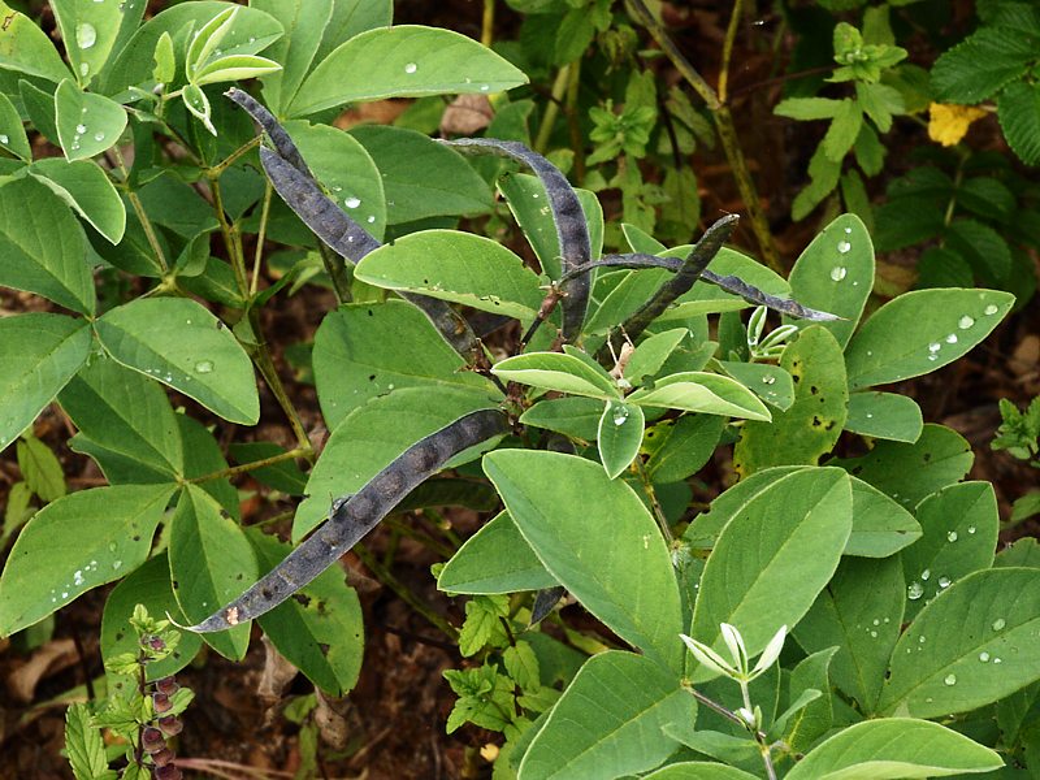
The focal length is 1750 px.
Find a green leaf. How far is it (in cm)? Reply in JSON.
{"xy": [403, 69], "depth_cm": 44.4}
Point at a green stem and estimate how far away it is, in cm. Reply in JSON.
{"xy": [254, 466], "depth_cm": 47.8}
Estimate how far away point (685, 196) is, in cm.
68.8
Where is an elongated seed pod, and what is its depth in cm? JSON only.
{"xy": [356, 516], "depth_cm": 39.3}
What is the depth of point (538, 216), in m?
0.426
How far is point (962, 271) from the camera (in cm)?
63.7
